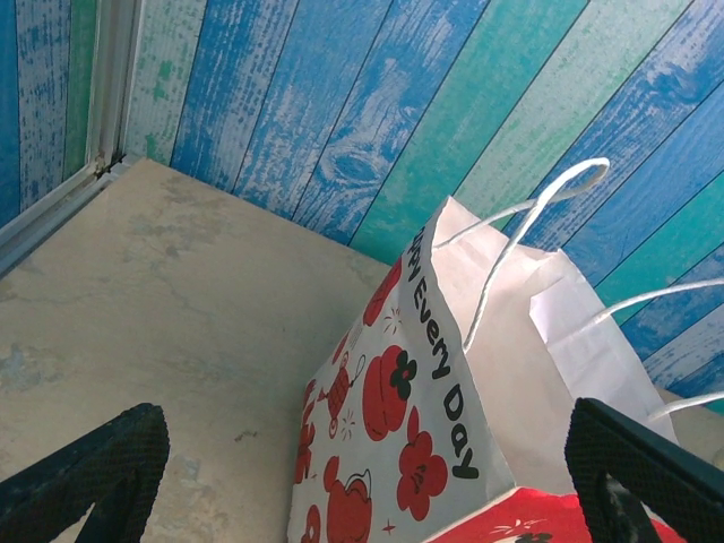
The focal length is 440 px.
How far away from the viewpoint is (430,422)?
22.1 cm

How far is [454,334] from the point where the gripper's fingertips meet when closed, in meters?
0.127

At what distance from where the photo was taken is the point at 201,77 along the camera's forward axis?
0.556 meters

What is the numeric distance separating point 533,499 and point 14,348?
0.409 metres

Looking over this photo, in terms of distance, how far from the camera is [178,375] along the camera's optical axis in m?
0.414

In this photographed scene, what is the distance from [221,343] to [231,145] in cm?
29.3

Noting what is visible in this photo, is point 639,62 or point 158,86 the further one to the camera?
point 158,86

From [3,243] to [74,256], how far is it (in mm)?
80

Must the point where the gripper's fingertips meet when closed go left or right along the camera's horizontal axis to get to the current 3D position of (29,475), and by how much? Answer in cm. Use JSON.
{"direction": "left", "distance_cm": 4.9}

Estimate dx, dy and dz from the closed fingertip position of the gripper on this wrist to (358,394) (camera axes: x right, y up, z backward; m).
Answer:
(-0.005, -0.049, -0.202)

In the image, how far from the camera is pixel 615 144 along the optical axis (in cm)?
56.4

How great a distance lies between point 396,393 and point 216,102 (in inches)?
18.89

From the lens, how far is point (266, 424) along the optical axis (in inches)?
16.50

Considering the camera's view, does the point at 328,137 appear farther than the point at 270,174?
No

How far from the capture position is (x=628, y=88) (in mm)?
523

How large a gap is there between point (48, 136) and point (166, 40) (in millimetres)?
178

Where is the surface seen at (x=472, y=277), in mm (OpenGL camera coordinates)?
(86, -4, -350)

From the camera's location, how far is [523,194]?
2.027 ft

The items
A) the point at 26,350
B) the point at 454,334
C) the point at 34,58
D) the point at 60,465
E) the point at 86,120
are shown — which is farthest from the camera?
the point at 86,120

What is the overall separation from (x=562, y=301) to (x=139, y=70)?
0.563m

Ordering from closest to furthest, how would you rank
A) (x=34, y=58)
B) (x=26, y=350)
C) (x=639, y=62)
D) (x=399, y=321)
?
(x=399, y=321), (x=26, y=350), (x=34, y=58), (x=639, y=62)

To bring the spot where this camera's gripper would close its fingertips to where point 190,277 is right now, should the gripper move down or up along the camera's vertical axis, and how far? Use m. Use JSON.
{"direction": "up", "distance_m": 0.027}

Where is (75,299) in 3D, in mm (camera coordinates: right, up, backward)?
(-277, -26, -420)

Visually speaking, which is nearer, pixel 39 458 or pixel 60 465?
pixel 60 465

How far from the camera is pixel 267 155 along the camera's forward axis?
614mm

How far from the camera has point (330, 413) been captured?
0.332m

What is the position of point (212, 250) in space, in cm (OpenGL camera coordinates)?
(-18.7, 2.6, -54.3)
